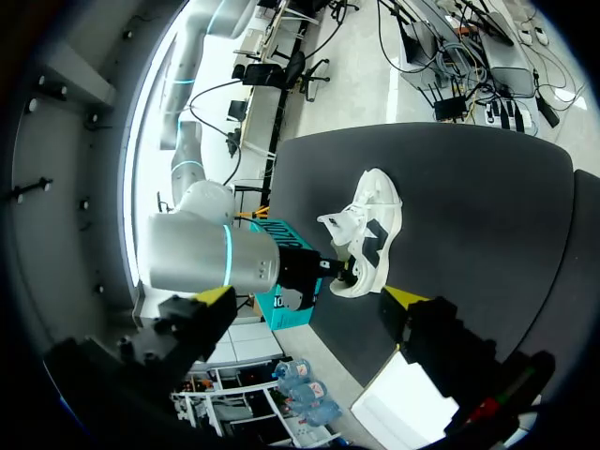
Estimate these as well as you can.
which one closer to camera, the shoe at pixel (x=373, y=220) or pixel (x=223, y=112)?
the shoe at pixel (x=373, y=220)

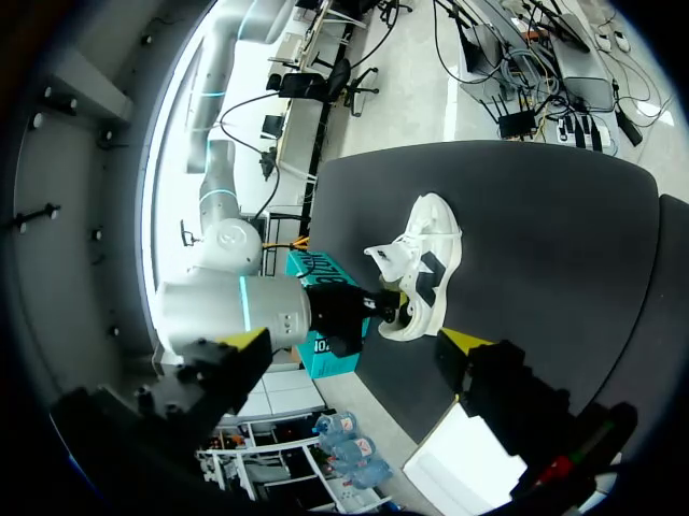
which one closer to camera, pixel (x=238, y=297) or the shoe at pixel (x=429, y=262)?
pixel (x=238, y=297)

